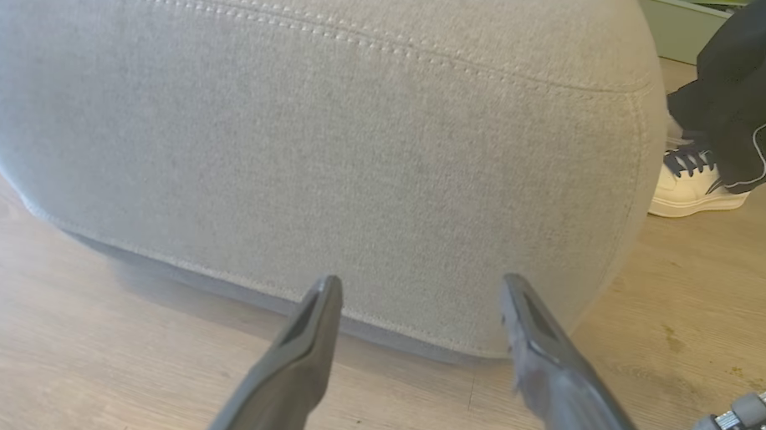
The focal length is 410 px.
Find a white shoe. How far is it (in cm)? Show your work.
Location: (690, 190)
Opposite edges: (689, 142), (699, 211)
Apparent span = √((699 - 689)² + (211 - 142)²) = 70 px
Actual span ≈ 12.7 cm
Depth = focal length × actual span / apparent span = 410 × 12.7 / 70 = 74.4 cm
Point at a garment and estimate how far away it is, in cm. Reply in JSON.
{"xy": [716, 107], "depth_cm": 68.3}
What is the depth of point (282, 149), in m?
0.26
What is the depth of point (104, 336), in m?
0.43
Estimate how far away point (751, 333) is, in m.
0.56
